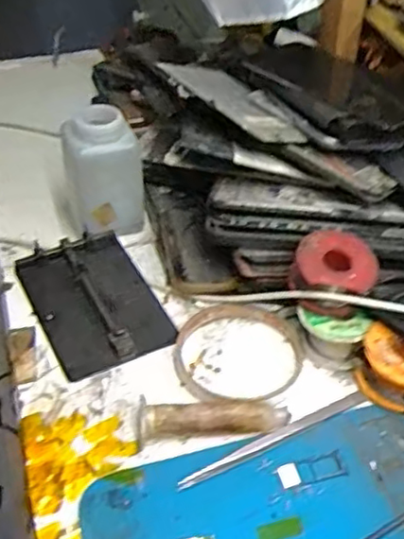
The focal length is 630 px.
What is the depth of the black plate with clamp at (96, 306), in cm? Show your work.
Edges: (65, 238), (122, 364)
True size ≈ 9.7 cm
Size in pixels = √((122 - 65)² + (364 - 238)²) = 138 px
Distance = focal length · true size / size in pixels = 630 · 9.7 / 138 = 44.3 cm
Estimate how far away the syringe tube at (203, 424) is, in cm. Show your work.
Edges: (134, 429), (286, 409)
True size ≈ 8.9 cm
Size in pixels = √((286 - 134)² + (429 - 409)²) = 153 px
Distance = focal length · true size / size in pixels = 630 · 8.9 / 153 = 36.6 cm
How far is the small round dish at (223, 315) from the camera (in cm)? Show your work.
Edges: (172, 352), (303, 352)
True size ≈ 8.6 cm
Size in pixels = 303 - 172 = 131 px
Distance = focal length · true size / size in pixels = 630 · 8.6 / 131 = 41.4 cm
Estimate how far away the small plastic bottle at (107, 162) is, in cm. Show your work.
Edges: (101, 104), (117, 235)
True size ≈ 10.1 cm
Size in pixels = √((117 - 101)² + (235 - 104)²) = 132 px
Distance = focal length · true size / size in pixels = 630 · 10.1 / 132 = 48.2 cm
